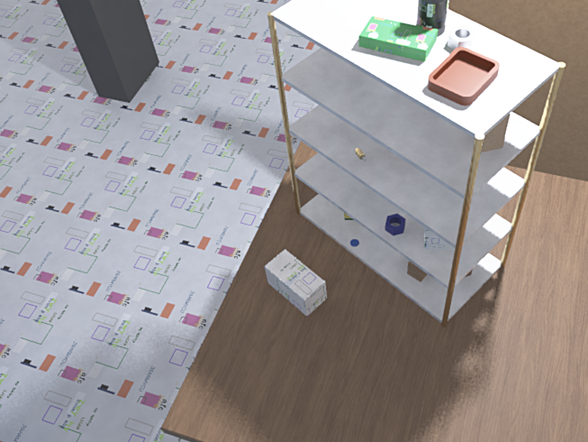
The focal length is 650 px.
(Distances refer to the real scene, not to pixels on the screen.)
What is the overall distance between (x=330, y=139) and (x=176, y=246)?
1.438m

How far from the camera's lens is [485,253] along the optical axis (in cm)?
127.9

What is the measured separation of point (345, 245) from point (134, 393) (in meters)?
1.148

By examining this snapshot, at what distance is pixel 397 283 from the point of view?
141.5 centimetres

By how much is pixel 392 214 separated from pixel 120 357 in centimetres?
138.1

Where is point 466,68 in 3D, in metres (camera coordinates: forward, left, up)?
(0.996, -0.268, 0.236)

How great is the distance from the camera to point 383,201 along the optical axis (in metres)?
1.382

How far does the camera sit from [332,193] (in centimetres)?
140.8

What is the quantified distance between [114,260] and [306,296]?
1.462 m

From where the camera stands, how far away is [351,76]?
1220 mm

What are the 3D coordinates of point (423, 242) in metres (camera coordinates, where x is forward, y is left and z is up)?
(1.309, -0.263, -0.043)

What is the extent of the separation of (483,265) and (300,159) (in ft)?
1.783

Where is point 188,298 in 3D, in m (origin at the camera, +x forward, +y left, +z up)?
(2.469, 0.397, -0.291)

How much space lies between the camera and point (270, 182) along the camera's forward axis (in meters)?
2.782

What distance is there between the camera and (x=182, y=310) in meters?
2.438

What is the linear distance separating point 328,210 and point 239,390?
0.479m

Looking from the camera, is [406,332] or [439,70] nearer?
[439,70]

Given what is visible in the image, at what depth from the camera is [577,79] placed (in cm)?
169.5

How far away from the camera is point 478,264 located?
142.4 cm

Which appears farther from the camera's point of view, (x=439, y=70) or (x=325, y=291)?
(x=325, y=291)
